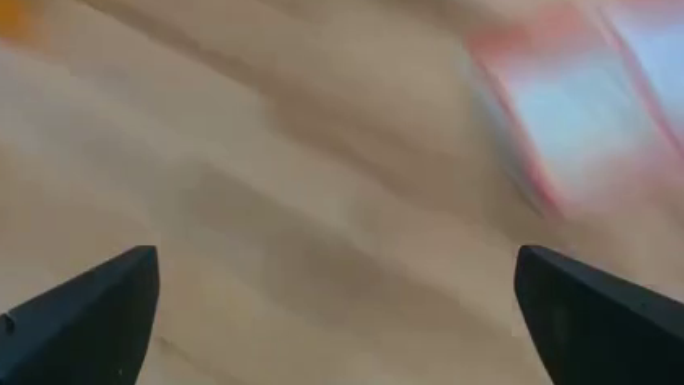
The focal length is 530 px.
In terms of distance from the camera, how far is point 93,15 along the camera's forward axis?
0.27 metres

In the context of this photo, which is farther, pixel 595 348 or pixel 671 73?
pixel 671 73

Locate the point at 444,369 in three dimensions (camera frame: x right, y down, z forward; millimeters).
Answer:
(46, 81, 246)

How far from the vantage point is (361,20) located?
0.26 metres

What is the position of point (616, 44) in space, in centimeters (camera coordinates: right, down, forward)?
(11.8, -6.4, 23.6)

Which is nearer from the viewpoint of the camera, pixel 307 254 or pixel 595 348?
pixel 595 348

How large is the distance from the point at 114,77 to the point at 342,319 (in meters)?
0.17

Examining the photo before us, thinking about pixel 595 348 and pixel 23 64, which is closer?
pixel 595 348

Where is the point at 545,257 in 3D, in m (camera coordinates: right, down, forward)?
(0.038, 0.012, 0.102)

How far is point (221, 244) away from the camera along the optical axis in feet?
0.85

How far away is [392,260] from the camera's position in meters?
0.25

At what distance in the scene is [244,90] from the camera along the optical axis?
0.867 feet

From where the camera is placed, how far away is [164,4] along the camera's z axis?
27.1cm

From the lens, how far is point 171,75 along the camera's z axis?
0.27m

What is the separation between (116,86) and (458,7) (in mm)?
179

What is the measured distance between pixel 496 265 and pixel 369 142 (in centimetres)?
8.2

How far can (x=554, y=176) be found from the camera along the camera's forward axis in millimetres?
236

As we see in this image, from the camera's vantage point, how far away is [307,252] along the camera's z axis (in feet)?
0.84

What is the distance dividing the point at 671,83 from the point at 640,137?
0.085 feet

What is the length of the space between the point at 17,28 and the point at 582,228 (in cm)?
30.6

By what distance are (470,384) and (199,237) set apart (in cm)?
14.5
